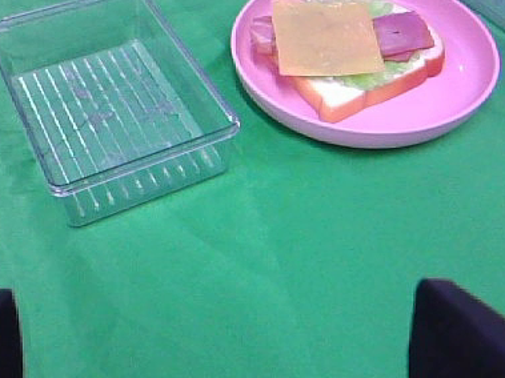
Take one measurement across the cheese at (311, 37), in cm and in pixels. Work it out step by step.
Actual span ~ 8.0 cm
Edge pixels: (276, 37), (376, 37)
Apparent span = 376 - 276 = 100 px
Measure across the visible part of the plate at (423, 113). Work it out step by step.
Actual span ~ 20.8 cm
Edge pixels: (232, 57), (499, 57)
Apparent span = 499 - 232 = 267 px
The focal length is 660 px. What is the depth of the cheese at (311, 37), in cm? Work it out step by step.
Depth = focal length * actual span / apparent span = 660 * 8.0 / 100 = 52.8 cm
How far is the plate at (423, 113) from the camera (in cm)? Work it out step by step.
Depth = focal length * actual span / apparent span = 660 * 20.8 / 267 = 51.4 cm
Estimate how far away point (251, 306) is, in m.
0.405
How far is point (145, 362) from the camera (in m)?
0.380
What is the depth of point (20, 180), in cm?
47.3
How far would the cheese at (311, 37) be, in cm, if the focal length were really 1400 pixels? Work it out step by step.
Depth = focal length * actual span / apparent span = 1400 * 8.0 / 100 = 112.0 cm
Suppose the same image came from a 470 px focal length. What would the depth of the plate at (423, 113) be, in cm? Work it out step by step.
Depth = focal length * actual span / apparent span = 470 * 20.8 / 267 = 36.6 cm
